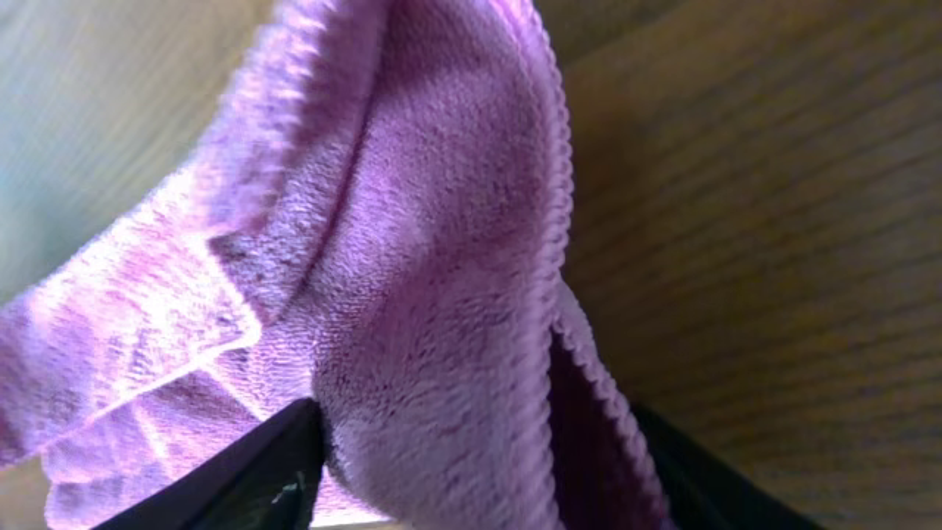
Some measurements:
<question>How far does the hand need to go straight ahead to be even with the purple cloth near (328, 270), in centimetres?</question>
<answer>3.4 centimetres</answer>
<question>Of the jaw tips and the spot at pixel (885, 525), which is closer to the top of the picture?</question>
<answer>the jaw tips</answer>
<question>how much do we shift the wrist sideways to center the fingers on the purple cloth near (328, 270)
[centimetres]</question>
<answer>left by 3.4 centimetres</answer>
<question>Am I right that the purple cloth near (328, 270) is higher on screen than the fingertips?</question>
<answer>yes</answer>
